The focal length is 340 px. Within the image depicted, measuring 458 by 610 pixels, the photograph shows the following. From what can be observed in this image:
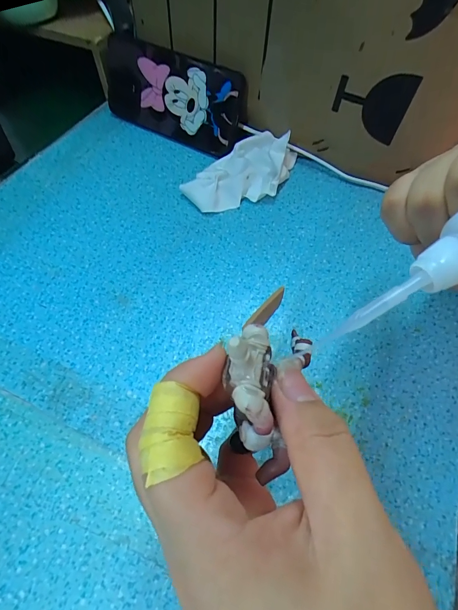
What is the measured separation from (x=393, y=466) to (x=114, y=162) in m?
0.35

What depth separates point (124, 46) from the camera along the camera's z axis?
33.7 centimetres

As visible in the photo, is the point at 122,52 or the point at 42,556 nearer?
the point at 42,556

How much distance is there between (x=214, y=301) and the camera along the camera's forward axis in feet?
0.86

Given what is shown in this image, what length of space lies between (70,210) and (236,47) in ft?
0.67

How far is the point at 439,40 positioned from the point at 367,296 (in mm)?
177

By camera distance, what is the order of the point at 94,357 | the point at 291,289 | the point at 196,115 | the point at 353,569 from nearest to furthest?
the point at 353,569 < the point at 94,357 < the point at 291,289 < the point at 196,115

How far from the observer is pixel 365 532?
0.303ft

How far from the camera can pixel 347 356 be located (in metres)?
0.24

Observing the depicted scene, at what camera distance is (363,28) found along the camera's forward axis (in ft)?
0.86

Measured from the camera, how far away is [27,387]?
22.4 centimetres

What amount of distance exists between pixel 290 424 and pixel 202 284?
173mm

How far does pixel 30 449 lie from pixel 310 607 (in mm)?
186

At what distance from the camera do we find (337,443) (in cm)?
10.6

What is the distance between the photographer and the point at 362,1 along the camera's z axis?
218 mm

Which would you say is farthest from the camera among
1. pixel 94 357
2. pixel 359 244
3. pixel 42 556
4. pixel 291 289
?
pixel 359 244

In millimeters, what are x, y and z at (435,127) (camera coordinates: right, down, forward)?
(163, -141, 268)

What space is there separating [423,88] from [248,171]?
0.478ft

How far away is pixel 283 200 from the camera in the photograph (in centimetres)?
32.1

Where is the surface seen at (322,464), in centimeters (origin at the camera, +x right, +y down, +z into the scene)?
(2.8, 4.8, 10.2)

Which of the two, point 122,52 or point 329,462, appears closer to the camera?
point 329,462

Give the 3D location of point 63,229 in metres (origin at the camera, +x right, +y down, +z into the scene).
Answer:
(-0.143, -0.066, 0.295)

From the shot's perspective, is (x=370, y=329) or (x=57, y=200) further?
(x=57, y=200)
